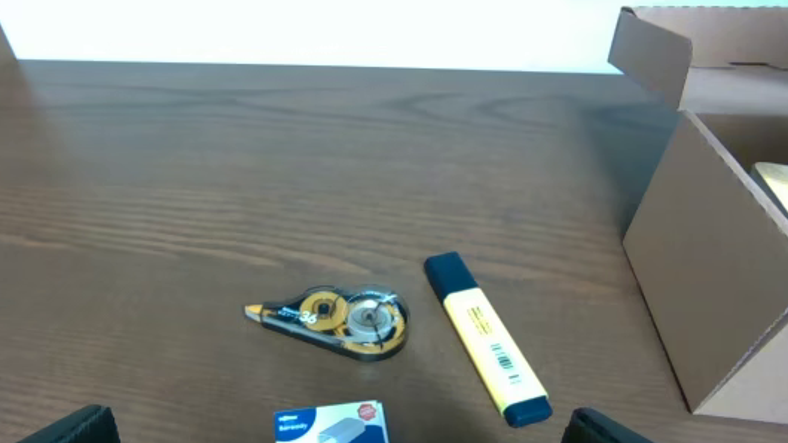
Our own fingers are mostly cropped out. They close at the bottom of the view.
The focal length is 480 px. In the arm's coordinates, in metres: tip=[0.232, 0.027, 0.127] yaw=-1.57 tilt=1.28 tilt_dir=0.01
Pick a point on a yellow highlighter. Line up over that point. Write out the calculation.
Yellow highlighter: at (518, 394)
Where the gripper would land: below the image
Offset right in the image ~ 0.087 m
Offset up in the image ~ 0.084 m
Image right, in the arm's axes = (cos(yaw), sin(yaw)) = (cos(-1.57), sin(-1.57)) = (0.001, -1.000)
Image up, in the arm's axes = (-sin(yaw), cos(yaw)) = (1.000, 0.001)
Move = offset right * image right + offset up * image up = 0.087 * (0.001, -1.000) + 0.084 * (1.000, 0.001) = (0.084, -0.087) m
Target = tip + move = (0.232, 0.027) + (0.084, -0.087) = (0.316, -0.060) m
Length of the move = sqrt(0.084**2 + (-0.087)**2) = 0.121 m
Lined up to begin with (within 0.02 m)? 0.121 >= 0.02, so no
